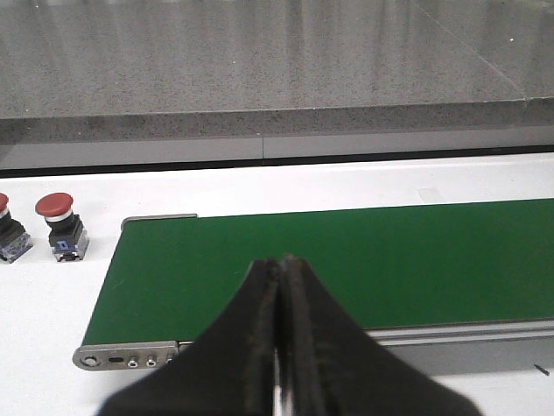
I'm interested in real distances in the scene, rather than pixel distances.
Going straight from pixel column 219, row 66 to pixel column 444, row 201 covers 42.5cm.
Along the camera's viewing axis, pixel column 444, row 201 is 58.5cm out.
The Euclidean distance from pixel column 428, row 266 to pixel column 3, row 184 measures 59.5cm.
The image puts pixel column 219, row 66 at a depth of 72.5cm.
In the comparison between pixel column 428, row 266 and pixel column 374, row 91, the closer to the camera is pixel column 428, row 266.
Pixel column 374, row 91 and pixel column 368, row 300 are 36.8cm apart.
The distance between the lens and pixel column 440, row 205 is 46.5cm.
